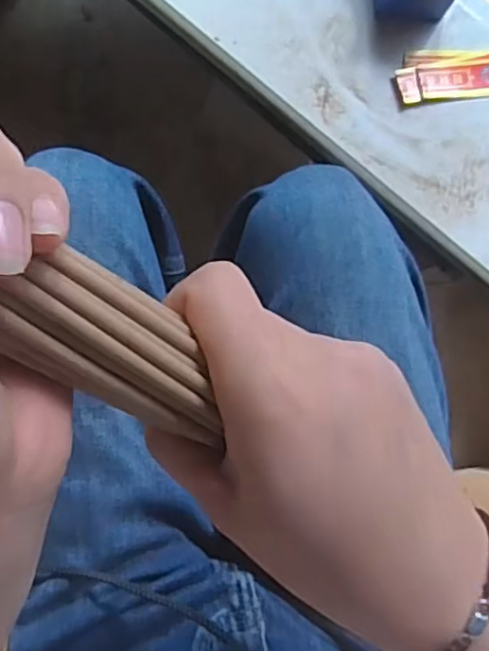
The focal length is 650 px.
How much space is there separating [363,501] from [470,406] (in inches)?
29.89

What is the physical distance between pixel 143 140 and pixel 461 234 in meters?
0.530

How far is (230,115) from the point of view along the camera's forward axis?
835mm

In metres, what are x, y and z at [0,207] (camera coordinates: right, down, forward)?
(-0.052, -0.025, 0.134)

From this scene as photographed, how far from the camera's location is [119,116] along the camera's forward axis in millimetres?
853

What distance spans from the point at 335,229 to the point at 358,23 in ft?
0.528

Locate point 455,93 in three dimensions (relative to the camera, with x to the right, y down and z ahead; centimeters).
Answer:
(14.5, -16.1, 46.0)

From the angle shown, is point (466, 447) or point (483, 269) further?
point (466, 447)

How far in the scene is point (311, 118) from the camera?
0.445m

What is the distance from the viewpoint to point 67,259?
6.24 inches

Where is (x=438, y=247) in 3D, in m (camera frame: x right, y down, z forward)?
(0.131, -0.054, 0.454)

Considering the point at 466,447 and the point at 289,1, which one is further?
the point at 466,447

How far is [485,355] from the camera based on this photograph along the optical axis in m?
0.886

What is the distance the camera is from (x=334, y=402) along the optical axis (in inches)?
7.09

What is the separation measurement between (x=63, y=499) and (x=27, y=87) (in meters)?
0.654

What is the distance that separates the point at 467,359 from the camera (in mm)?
890

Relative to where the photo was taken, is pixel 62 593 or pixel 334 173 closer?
pixel 62 593

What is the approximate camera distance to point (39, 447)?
0.162m

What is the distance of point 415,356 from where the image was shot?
0.420 metres

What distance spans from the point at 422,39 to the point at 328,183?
140 millimetres

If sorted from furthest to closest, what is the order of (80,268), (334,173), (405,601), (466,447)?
(466,447) > (334,173) > (405,601) > (80,268)

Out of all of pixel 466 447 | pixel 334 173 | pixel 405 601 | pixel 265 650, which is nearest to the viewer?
pixel 405 601

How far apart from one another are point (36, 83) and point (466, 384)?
2.302 ft
